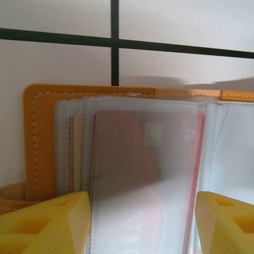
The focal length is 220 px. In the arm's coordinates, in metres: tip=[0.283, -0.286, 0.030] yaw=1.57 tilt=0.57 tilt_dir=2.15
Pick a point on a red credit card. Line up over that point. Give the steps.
Red credit card: at (145, 170)
Where the gripper would land: (135, 194)
Offset right in the image ~ 0.005 m
Offset up in the image ~ 0.011 m
Image right, in the arm's axes = (cos(yaw), sin(yaw)) = (cos(1.57), sin(1.57)) = (0.001, 1.000)
Image up, in the arm's axes = (-sin(yaw), cos(yaw)) = (-1.000, 0.001)
Move = offset right * image right + offset up * image up = 0.005 * (0.001, 1.000) + 0.011 * (-1.000, 0.001) = (-0.011, 0.005) m
New position = tip + move = (0.283, -0.286) + (-0.011, 0.005) = (0.272, -0.281) m
Distance to move = sqrt((-0.011)**2 + 0.005**2) = 0.012 m
Lined up before the move (within 0.02 m)? 0.012 < 0.02, so yes
